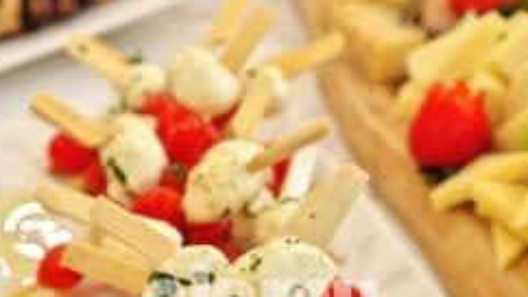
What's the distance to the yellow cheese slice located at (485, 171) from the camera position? About 655 mm
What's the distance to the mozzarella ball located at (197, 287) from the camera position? About 542 mm
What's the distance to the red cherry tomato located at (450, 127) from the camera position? About 670 mm
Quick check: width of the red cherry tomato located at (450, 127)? About 31 mm
